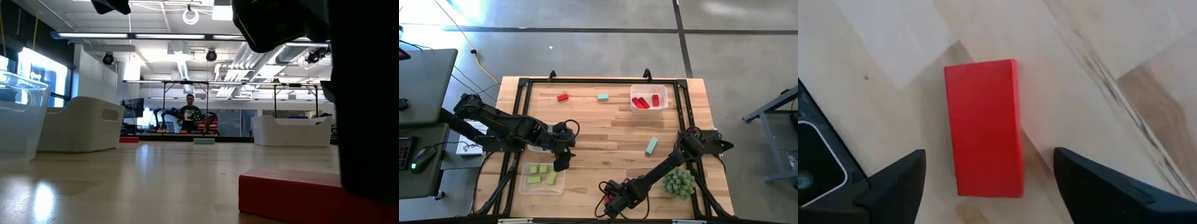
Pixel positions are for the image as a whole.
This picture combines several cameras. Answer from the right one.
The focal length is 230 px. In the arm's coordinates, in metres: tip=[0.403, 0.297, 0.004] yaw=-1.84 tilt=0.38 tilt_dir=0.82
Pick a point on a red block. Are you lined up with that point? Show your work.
Red block: at (984, 128)
Spot straight below the gripper: (993, 157)
Offset right in the picture: about -0.002 m
Offset up in the picture: about 0.016 m
Picture right, in the arm's axes = (cos(yaw), sin(yaw)) = (cos(-1.84), sin(-1.84)) = (-0.266, -0.964)
Picture up, in the arm's axes = (-sin(yaw), cos(yaw)) = (0.964, -0.266)
Move = offset right * picture right + offset up * picture up = -0.002 * (-0.266, -0.964) + 0.016 * (0.964, -0.266) = (0.016, -0.002) m
Goal = tip + move = (0.403, 0.297) + (0.016, -0.002) = (0.419, 0.295) m
Distance to move = sqrt(0.016^2 + (-0.002)^2) = 0.016 m
Lined up (within 0.02 m)? 0.016 < 0.02, so yes
